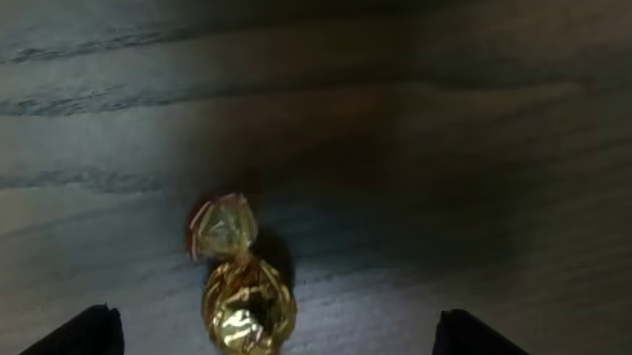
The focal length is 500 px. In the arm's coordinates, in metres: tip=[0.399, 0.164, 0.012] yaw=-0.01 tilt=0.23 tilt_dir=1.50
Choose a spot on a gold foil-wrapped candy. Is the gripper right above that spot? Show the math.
Gold foil-wrapped candy: pixel (243, 317)
Where the gripper would land: (285, 263)
Offset right in the picture ≈ -0.009 m
Offset up in the picture ≈ -0.010 m
Picture right, in the arm's axes = (cos(yaw), sin(yaw)) = (cos(-0.01), sin(-0.01)) = (1.000, -0.010)
Picture up, in the arm's axes = (-sin(yaw), cos(yaw)) = (0.010, 1.000)
Move = offset right · picture right + offset up · picture up = -0.009 · (1.000, -0.010) + (-0.010) · (0.010, 1.000) = (-0.009, -0.010) m
Goal = tip + move = (0.399, 0.164) + (-0.009, -0.010) = (0.390, 0.154) m
Distance to move = √((-0.009)² + (-0.010)²) = 0.013 m
Lined up (within 0.02 m)? 0.013 < 0.02, so yes
